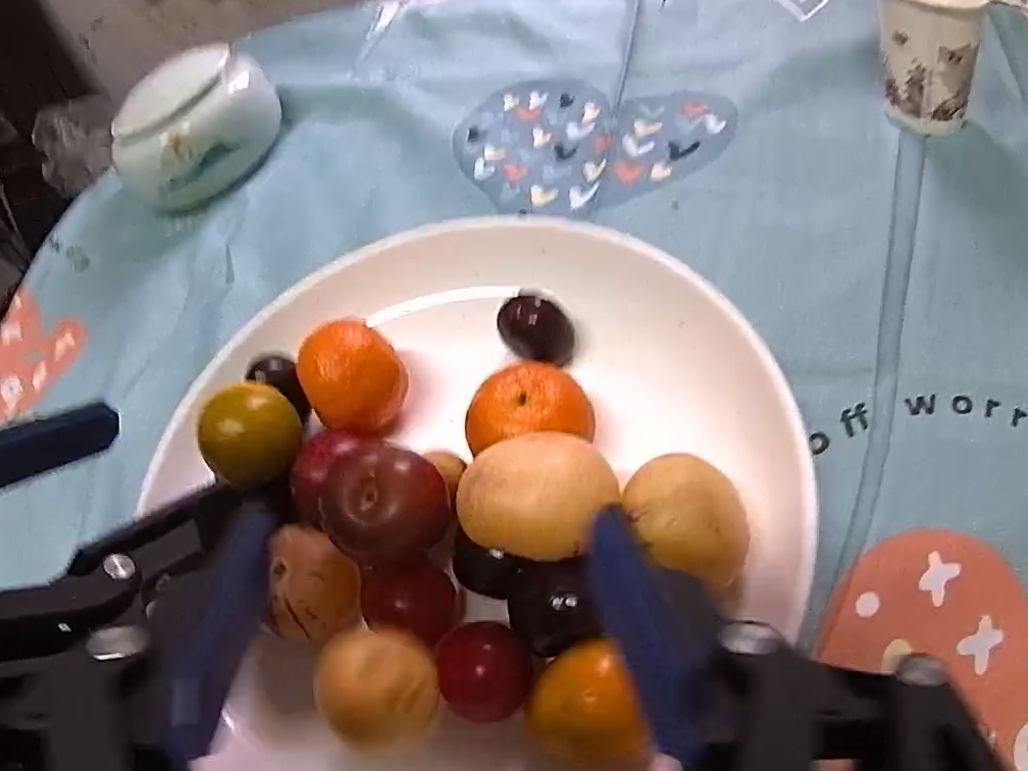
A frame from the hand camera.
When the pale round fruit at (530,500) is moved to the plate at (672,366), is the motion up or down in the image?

Up

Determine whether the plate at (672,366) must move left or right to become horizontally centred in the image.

Left

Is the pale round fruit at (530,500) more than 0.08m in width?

No

